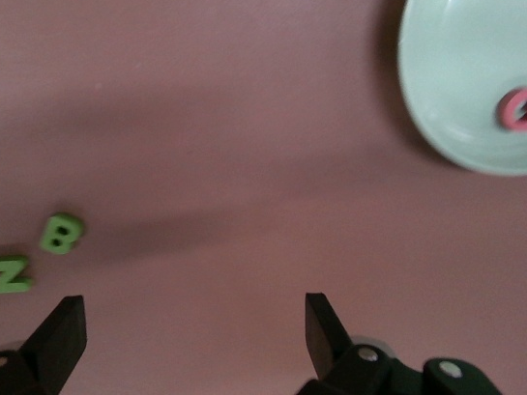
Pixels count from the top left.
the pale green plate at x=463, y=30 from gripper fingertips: 10.2 inches
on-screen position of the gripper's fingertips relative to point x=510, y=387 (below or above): above
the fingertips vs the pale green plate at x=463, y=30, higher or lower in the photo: lower
